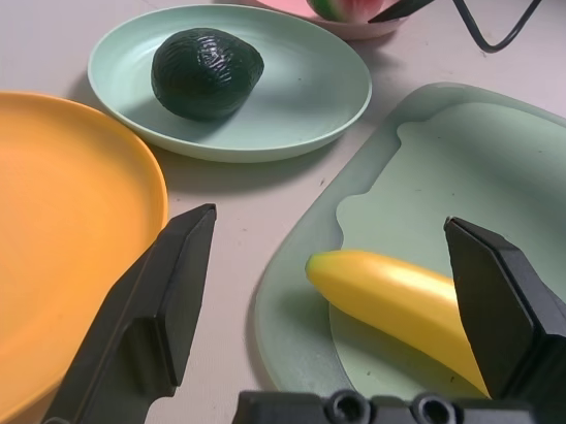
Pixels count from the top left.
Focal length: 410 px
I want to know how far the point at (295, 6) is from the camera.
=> 16.0 inches.
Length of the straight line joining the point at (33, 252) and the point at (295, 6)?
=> 13.2 inches.
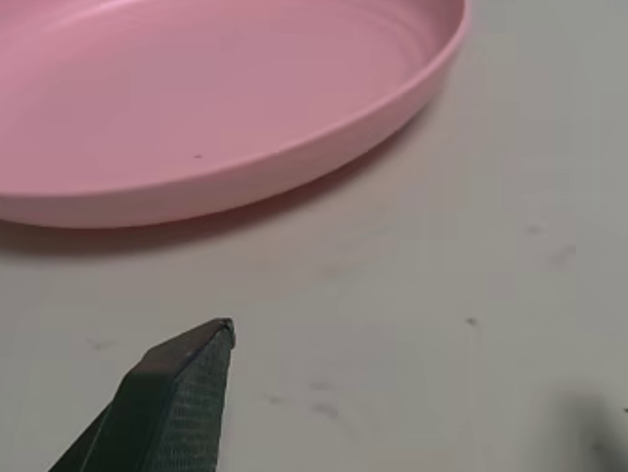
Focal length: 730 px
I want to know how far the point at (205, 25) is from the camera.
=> 12.3 inches.
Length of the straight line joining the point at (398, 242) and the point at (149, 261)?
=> 2.8 inches.
